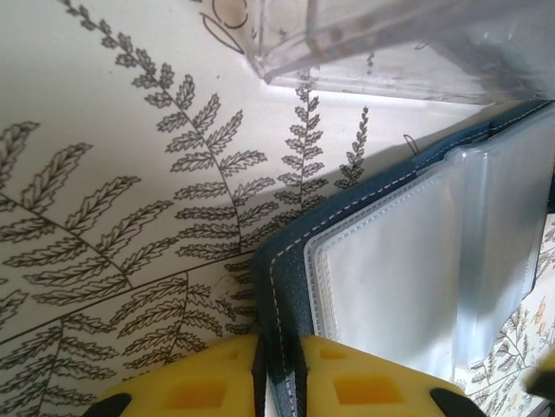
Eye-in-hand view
> Quick one: depth of pixel x=71, y=356?
Roughly 7 centimeters from the viewpoint.
> Quick one: depth of pixel x=347, y=142?
Roughly 10 centimeters from the viewpoint.
> Quick one: depth of pixel x=34, y=100?
Roughly 6 centimeters from the viewpoint.
> Quick one: depth of pixel x=185, y=340?
Roughly 8 centimeters from the viewpoint.
> Quick one: depth of pixel x=376, y=115?
Roughly 10 centimeters from the viewpoint.
